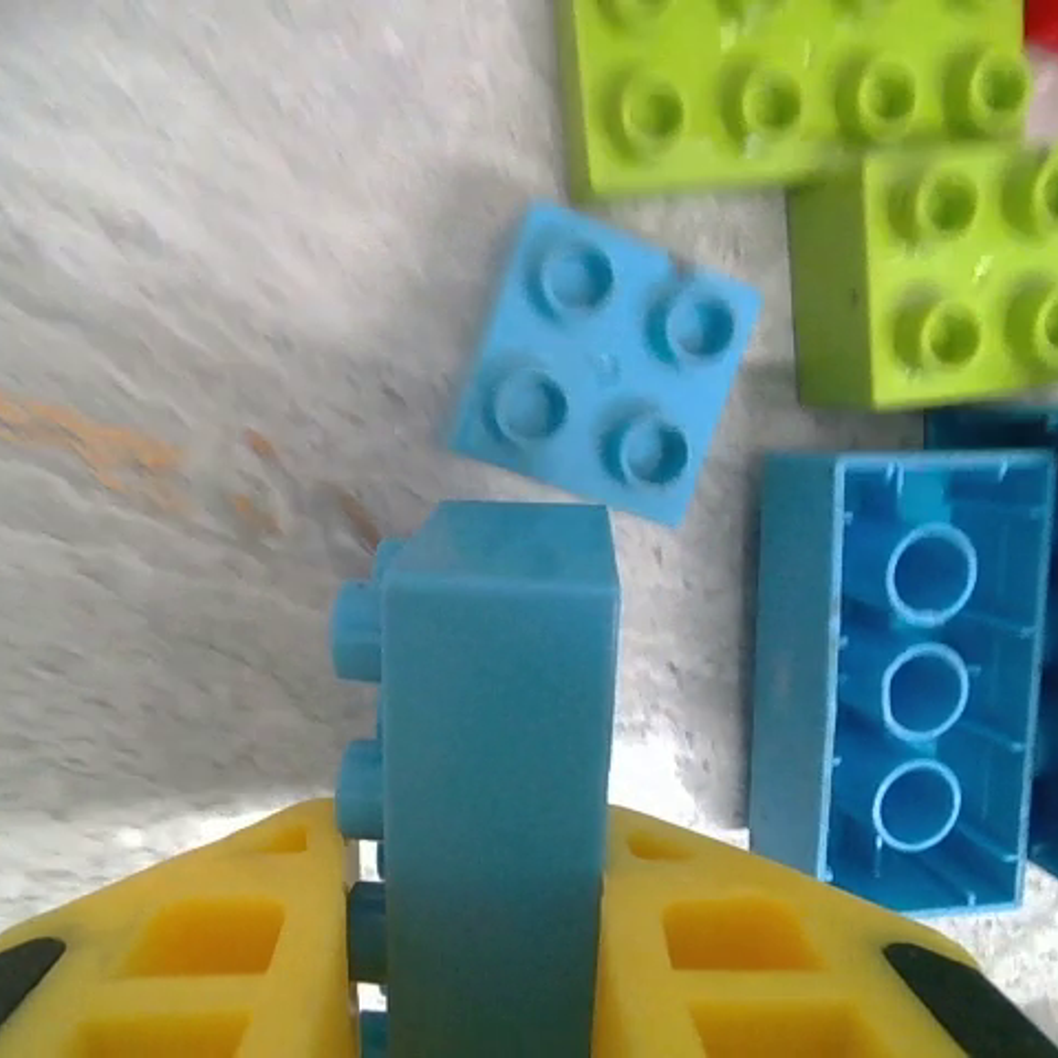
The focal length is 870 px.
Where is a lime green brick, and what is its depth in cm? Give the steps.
Position in the image: (691, 93)
Endpoints: (565, 100), (1027, 66)
Span in pixels = √((1027 - 565)² + (100 - 66)²) = 463 px
Physical span ≈ 6.3 cm
Distance = focal length · physical span / span in pixels = 870 · 6.3 / 463 = 11.8 cm
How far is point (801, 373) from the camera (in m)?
0.128
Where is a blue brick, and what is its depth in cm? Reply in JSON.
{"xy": [499, 600], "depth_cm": 6.6}
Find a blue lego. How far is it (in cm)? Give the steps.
Position in the image: (611, 347)
Endpoints: (559, 488), (649, 246)
Span in pixels = √((649 - 559)² + (488 - 246)²) = 258 px
Physical span ≈ 3.1 cm
Distance = focal length · physical span / span in pixels = 870 · 3.1 / 258 = 10.5 cm
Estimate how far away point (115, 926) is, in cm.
6.7
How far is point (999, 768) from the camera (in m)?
0.114
